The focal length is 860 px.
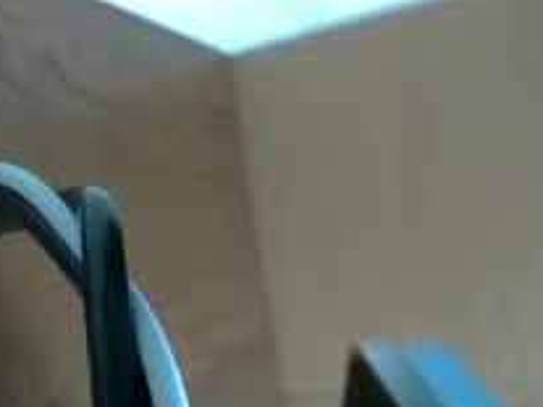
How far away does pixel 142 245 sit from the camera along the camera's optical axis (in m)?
0.755

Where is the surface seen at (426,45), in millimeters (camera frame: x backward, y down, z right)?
(-952, -172, 164)

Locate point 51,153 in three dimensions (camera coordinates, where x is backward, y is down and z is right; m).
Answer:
(-0.643, -0.038, -0.172)

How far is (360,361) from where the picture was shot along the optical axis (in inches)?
8.29

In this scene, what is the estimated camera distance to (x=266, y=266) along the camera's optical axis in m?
1.014

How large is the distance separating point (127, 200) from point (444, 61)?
1.311 ft

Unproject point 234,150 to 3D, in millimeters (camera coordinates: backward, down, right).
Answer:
(-1000, -62, -46)

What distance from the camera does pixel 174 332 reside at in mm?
786

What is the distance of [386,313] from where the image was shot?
0.967 meters

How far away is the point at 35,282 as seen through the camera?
598 mm

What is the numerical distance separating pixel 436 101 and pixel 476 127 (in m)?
0.050

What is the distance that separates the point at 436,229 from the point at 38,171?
1.568 feet

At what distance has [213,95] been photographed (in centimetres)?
96.9

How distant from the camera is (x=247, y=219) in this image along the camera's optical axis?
1.008 m

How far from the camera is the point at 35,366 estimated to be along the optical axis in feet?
1.909

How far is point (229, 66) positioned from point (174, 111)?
0.603 feet

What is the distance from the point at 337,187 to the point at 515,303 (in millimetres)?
223

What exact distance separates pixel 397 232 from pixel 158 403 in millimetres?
891
